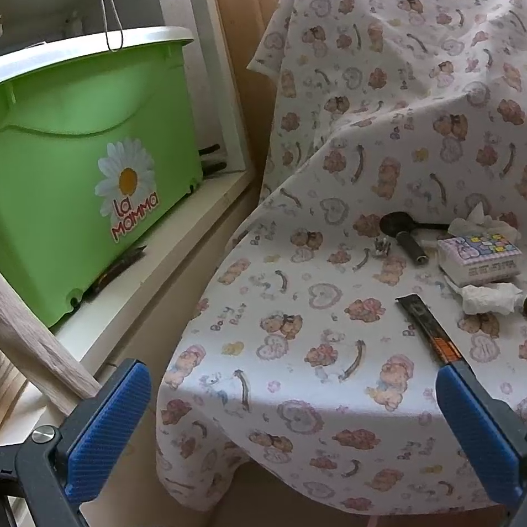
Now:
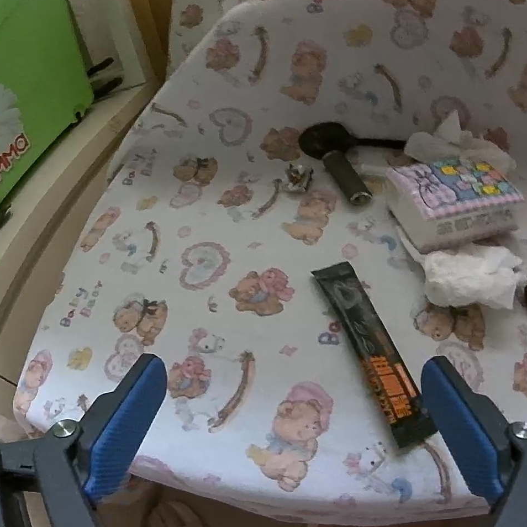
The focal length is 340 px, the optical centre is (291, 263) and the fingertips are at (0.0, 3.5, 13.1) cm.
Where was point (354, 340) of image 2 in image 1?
[424, 331]
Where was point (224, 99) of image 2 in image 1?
[333, 192]
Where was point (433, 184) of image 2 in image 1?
[465, 247]
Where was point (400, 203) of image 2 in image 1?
[446, 260]
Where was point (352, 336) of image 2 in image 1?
[423, 329]
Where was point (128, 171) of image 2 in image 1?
[254, 235]
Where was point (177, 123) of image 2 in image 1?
[295, 205]
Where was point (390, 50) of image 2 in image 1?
[439, 164]
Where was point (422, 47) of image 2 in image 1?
[459, 161]
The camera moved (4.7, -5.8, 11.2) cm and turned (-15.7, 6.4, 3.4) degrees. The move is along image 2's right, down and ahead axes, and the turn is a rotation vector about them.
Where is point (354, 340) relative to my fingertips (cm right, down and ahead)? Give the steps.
In image 1: (424, 331)
Lens distortion: small
With the camera's turn undone = (424, 331) rotated by (15.7, -6.4, -3.4) degrees = (381, 230)
Parallax in y = 230 − 340 = -110 px
Pixels from centre = 230 − 263 = -33 px
Depth = (focal length × move down − pixels from centre × move ahead) / parallax = (340 × (-5.8) − (-33) × 11.2) / (-110) = (-1972 − (-369.6)) / (-110) = -1602.4 / (-110) = 14.6 cm
Right of the camera ≈ 2.8 cm
Down from the camera ≈ 3.4 cm
Offset = (right, down, depth) − fingertips = (2.8, 3.4, 14.6) − (0.0, 3.5, 13.1) = (2.8, -0.1, 1.5) cm
If I closed now, would that point be between the fingertips? maybe
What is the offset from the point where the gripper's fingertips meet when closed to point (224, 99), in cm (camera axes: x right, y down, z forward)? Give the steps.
In image 1: (333, 192)
Lens distortion: too large to triangulate
Depth ≈ 22.4 cm
Right of the camera ≈ -4.9 cm
Down from the camera ≈ -12.0 cm
Offset = (right, down, depth) − fingertips = (-4.9, -12.0, 22.4) − (0.0, 3.5, 13.1) = (-4.9, -15.5, 9.3) cm
If I closed now, would that point be between the fingertips? no
